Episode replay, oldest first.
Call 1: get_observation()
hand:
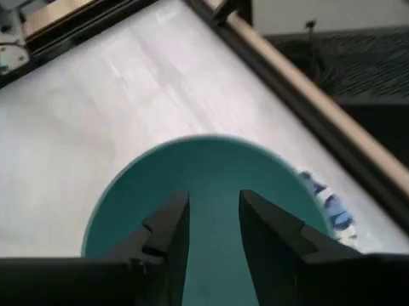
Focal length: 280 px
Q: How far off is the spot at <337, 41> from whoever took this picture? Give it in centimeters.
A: 68.7 centimeters
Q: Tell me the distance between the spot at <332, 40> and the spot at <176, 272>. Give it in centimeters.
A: 76.0 centimeters
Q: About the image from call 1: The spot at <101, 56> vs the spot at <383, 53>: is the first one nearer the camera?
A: Yes
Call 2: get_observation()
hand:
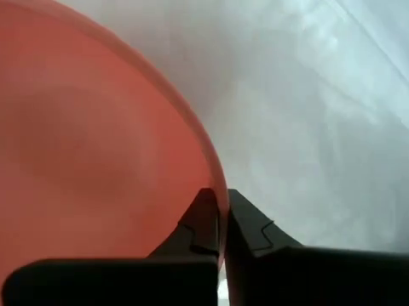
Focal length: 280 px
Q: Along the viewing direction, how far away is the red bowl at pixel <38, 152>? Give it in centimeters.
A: 12.3 centimeters
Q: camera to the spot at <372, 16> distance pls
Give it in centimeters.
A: 10.6 centimeters
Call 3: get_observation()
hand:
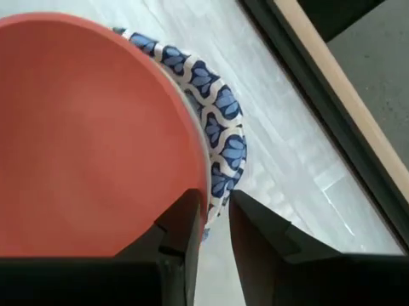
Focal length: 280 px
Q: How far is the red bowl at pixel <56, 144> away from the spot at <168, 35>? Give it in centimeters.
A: 15.1 centimeters
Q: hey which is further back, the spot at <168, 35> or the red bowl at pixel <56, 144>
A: The spot at <168, 35>
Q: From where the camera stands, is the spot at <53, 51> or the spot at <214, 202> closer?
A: The spot at <53, 51>
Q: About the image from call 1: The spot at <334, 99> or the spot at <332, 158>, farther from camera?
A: The spot at <334, 99>
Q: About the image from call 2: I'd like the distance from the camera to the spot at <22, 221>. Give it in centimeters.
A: 13.0 centimeters
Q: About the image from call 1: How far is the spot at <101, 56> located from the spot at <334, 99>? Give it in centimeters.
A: 48.1 centimeters
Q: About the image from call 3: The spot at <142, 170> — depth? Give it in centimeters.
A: 16.4 centimeters
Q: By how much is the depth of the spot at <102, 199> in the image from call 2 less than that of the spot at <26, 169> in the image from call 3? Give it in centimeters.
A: 2.9 centimeters
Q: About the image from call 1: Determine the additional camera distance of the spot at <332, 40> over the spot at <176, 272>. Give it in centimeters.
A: 62.0 centimeters
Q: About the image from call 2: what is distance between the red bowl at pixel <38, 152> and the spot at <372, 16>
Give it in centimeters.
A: 15.0 centimeters
